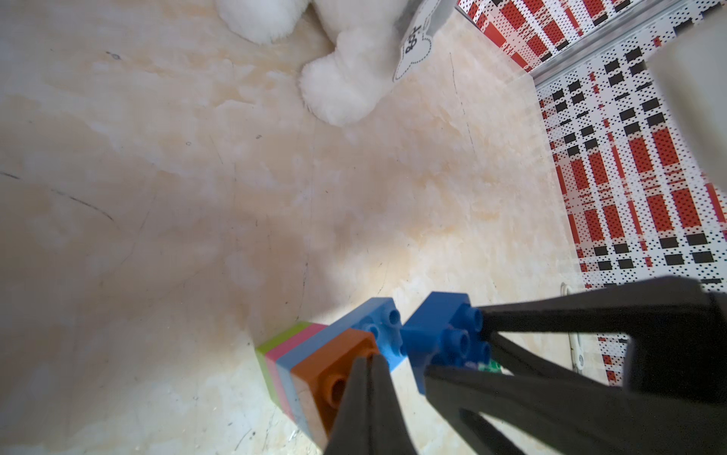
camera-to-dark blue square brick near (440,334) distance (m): 0.097
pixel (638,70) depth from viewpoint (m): 0.525
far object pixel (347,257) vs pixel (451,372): pixel (347,257)
